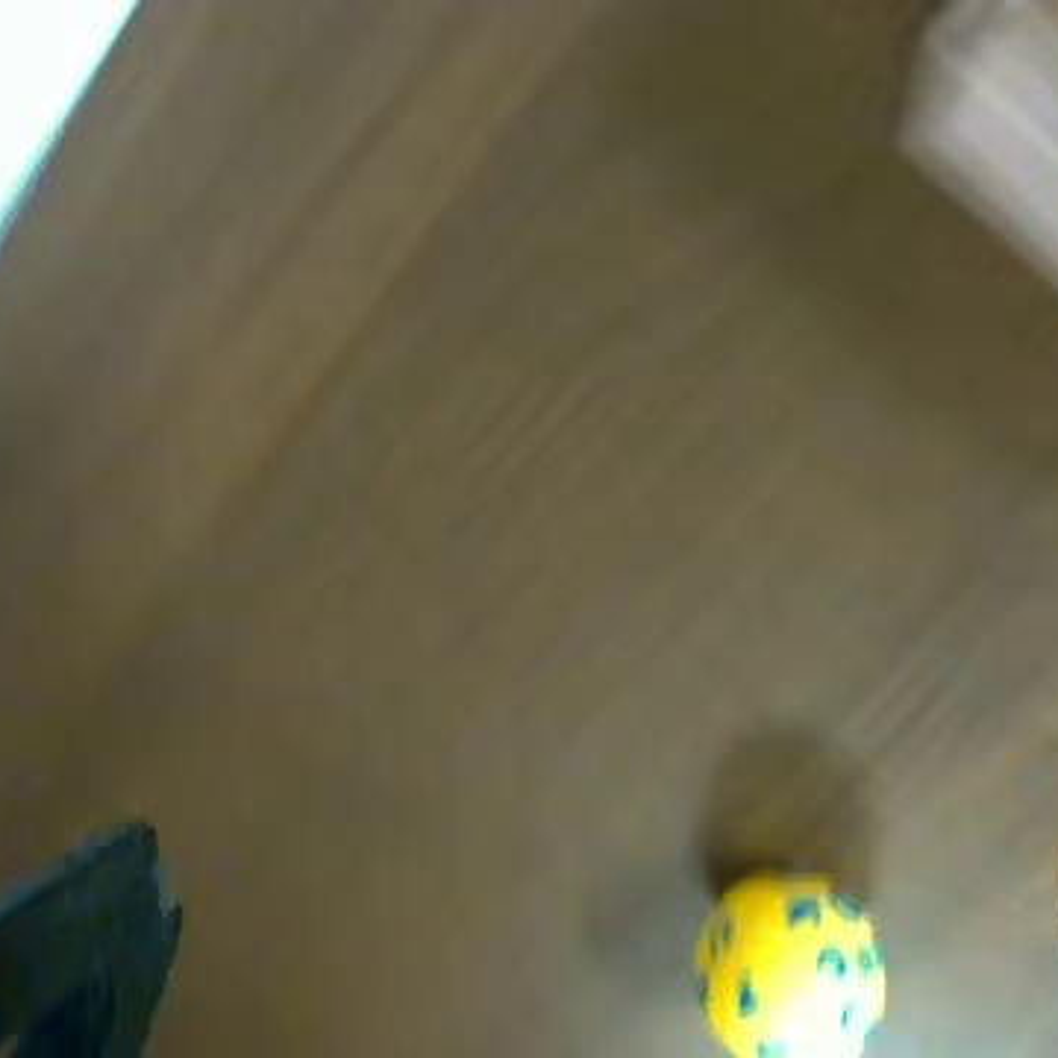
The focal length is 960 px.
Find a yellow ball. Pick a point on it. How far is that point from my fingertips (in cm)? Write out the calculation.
Where the fingertips would meet: pixel (621, 869), depth ≈ 9.5 cm
Yellow ball: pixel (789, 959), depth ≈ 31.4 cm
Forward = object depth − fingertip depth = 31.4 − 9.5 = 21.9 cm
Right of the fingertips ≈ 5.3 cm
Down from the fingertips ≈ 10.8 cm
Total distance = √(forward² + right² + down²) = √(21.9² + 5.3² + 10.8²) = 25.0 cm
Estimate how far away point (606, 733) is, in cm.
37.3
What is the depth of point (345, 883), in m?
0.407
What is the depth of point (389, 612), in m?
0.383
